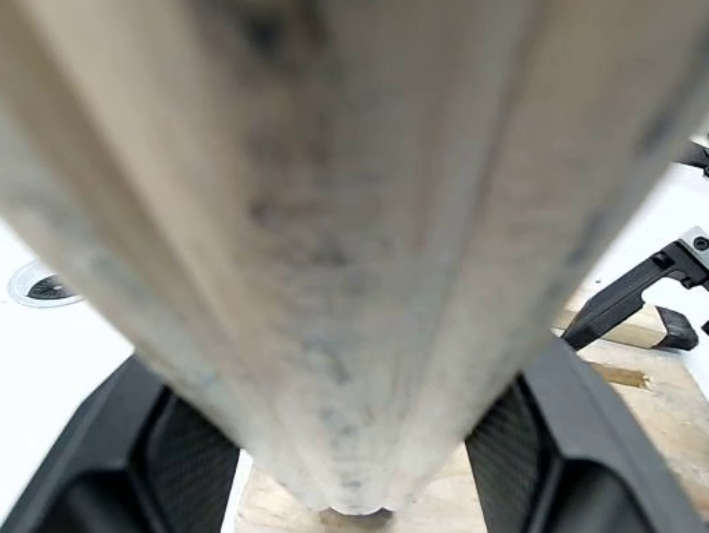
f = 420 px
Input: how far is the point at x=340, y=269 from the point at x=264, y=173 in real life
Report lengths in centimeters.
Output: 1.2 cm
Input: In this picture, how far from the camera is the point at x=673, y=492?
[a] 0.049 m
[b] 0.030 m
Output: [a]
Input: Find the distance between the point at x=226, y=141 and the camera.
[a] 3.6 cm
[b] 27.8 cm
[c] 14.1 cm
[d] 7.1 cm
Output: [a]
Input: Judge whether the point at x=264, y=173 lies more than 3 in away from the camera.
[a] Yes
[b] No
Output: [b]
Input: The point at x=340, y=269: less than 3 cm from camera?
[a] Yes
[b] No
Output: [b]
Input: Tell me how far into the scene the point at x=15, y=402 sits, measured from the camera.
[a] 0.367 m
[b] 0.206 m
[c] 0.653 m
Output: [b]
